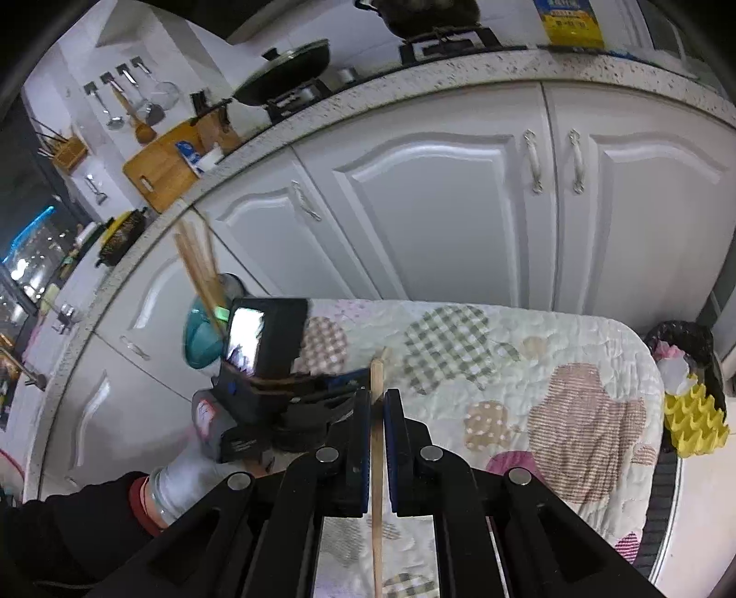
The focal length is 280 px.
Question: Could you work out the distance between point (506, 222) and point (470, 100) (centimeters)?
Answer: 22.5

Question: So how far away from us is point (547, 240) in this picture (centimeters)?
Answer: 42.7

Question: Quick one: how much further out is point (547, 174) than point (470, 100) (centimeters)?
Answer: 4.4

